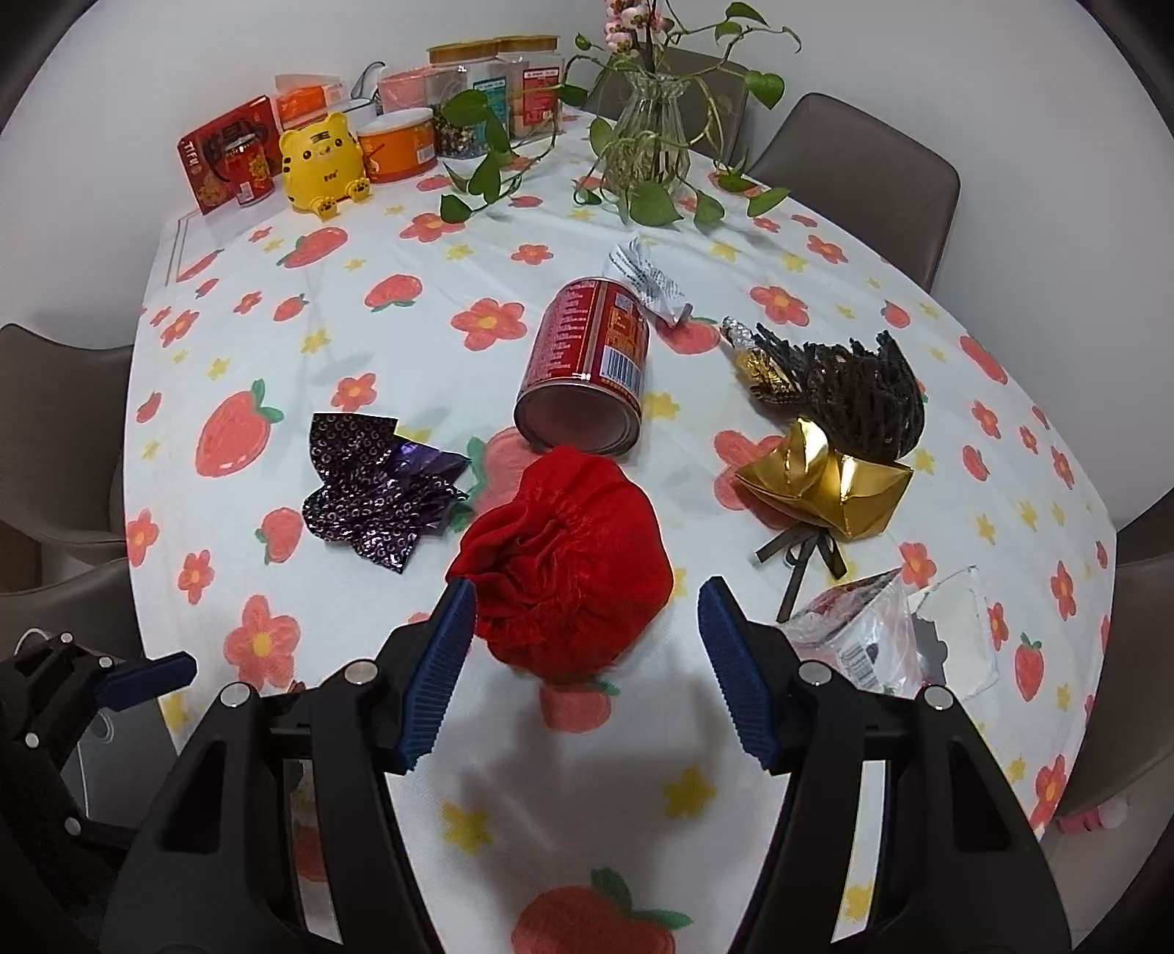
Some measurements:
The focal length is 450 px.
Should the photographer's focus distance for the flowering plant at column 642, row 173 be set nearer or farther compared with that for the red cloth ball?
Answer:
farther
Assuming they are the same real size, which would fill less of this camera's frame, the red cloth ball or the flowering plant?
Answer:
the flowering plant
